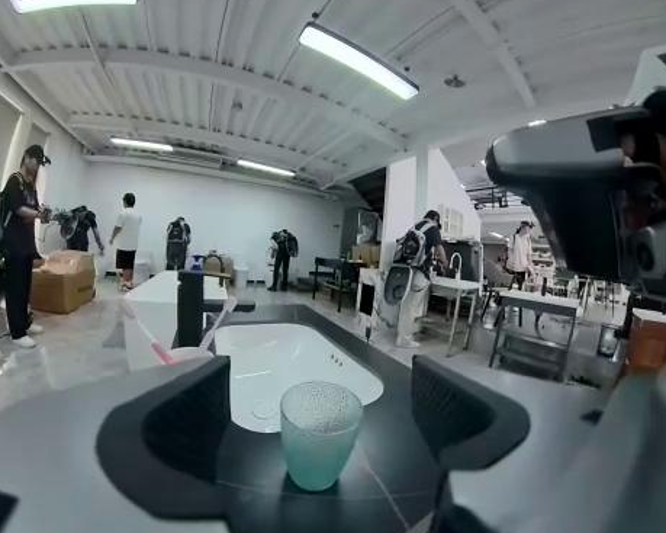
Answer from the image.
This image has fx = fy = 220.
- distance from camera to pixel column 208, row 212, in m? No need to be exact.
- 3.95 m.
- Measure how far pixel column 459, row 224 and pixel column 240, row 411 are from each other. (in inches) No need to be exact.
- 212 in.
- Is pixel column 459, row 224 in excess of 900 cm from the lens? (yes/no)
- No.
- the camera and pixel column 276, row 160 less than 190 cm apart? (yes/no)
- No.
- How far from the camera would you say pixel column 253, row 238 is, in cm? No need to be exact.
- 451 cm.
